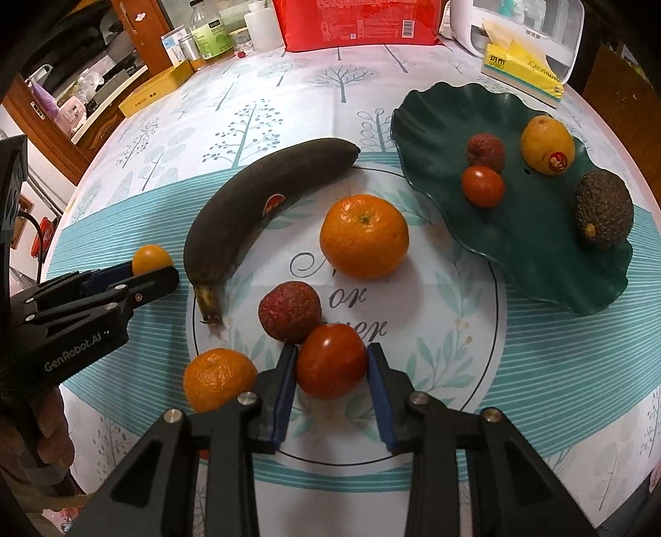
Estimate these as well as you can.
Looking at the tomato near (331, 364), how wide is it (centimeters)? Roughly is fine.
I'd put it at 3 cm.
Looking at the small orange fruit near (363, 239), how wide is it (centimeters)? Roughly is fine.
I'd put it at 4 cm.
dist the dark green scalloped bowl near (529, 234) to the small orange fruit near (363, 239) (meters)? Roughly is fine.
About 0.12 m apart.
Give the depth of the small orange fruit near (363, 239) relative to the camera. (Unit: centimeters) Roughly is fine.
Depth: 12 cm.
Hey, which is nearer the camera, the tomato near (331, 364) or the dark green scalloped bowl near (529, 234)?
I'd say the tomato.
